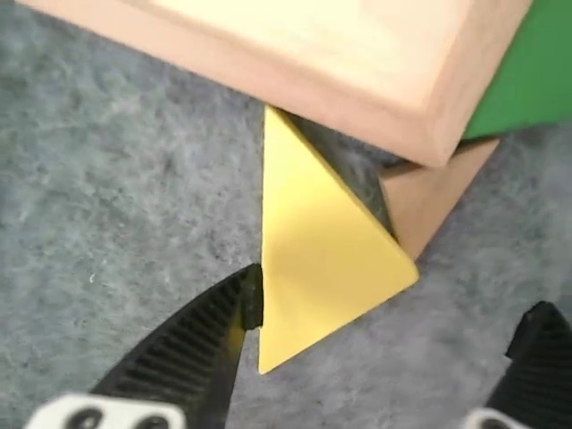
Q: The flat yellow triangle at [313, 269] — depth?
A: 13.4 centimetres.
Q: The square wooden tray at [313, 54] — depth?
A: 11.0 centimetres.
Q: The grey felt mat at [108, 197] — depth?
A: 13.4 centimetres.
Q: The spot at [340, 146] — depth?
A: 12.7 centimetres.
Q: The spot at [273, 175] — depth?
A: 12.3 centimetres.
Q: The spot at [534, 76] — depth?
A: 11.0 centimetres.
